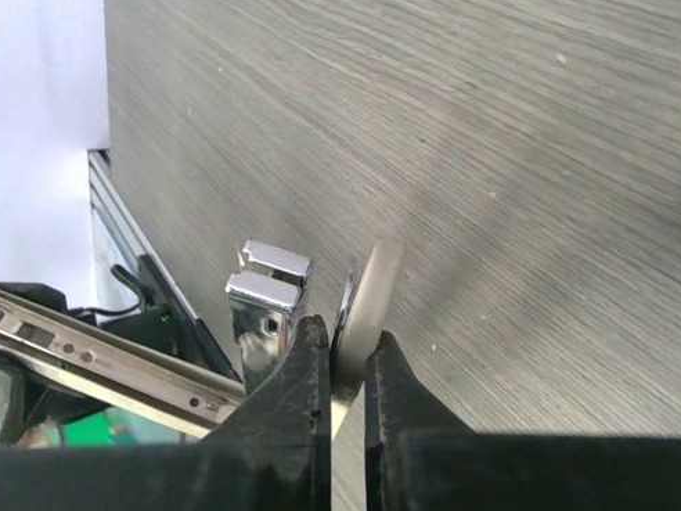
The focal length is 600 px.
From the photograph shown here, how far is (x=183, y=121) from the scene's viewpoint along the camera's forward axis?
0.47 meters

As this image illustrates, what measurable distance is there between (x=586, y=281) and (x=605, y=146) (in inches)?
1.73

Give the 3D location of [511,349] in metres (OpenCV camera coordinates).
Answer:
(0.065, 0.036, 0.224)

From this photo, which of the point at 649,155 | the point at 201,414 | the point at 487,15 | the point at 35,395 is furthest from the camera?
the point at 35,395

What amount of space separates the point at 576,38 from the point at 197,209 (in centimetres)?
35.4

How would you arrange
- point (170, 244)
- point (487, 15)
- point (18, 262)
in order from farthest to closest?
point (18, 262), point (170, 244), point (487, 15)

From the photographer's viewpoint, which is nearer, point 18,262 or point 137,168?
point 137,168

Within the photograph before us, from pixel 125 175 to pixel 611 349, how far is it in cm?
55.9

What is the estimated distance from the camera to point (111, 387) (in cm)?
24.5

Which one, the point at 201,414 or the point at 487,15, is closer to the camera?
the point at 487,15

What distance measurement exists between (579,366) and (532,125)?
0.08m

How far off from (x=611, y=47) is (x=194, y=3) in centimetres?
31.5

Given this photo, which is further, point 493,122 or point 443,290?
point 443,290

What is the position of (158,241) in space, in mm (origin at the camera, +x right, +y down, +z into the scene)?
(-174, -13, 584)

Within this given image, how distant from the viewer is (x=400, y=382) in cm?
10.1

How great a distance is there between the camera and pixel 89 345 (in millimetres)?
252

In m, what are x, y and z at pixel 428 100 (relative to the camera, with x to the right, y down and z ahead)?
(0.035, -0.062, 0.238)

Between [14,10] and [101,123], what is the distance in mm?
152

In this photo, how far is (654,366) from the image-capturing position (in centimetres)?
17.6

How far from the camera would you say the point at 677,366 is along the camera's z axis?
0.557 ft

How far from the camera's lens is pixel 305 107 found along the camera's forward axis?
316 millimetres

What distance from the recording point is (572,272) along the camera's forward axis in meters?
0.20

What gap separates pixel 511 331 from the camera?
0.22 m
